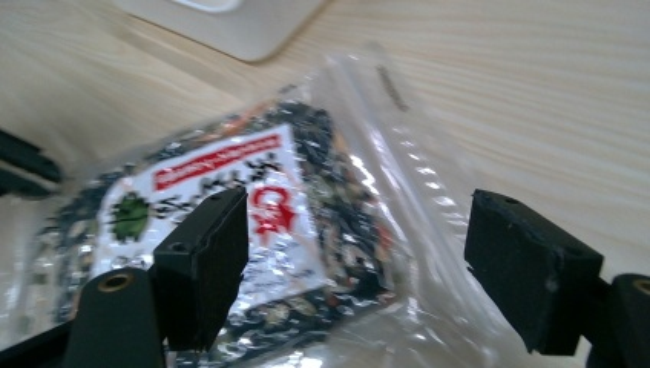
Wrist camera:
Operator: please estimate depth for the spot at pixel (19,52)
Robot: Maybe 0.352 metres.
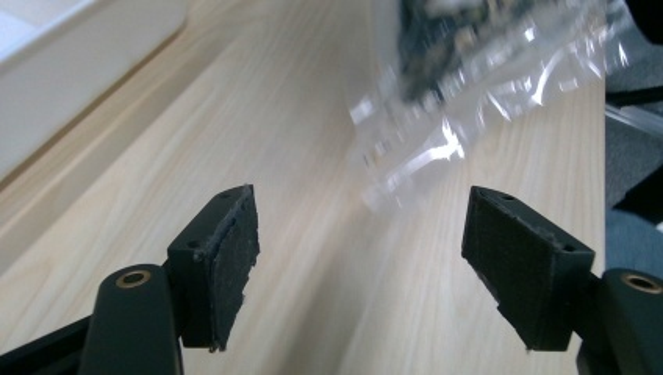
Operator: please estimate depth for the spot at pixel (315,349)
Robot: Maybe 0.138 metres.
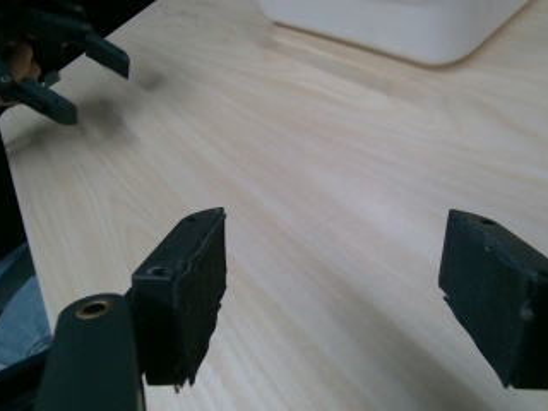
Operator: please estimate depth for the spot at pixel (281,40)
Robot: Maybe 0.327 metres.
